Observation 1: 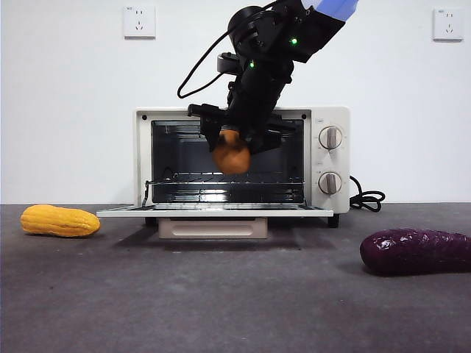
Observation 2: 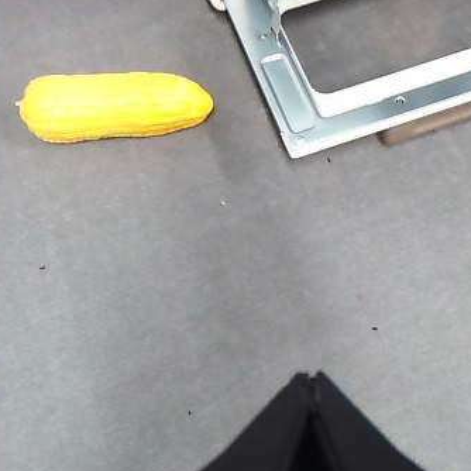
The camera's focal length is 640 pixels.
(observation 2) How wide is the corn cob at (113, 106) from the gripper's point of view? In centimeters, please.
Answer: 4.6
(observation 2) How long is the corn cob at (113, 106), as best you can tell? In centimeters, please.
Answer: 13.8
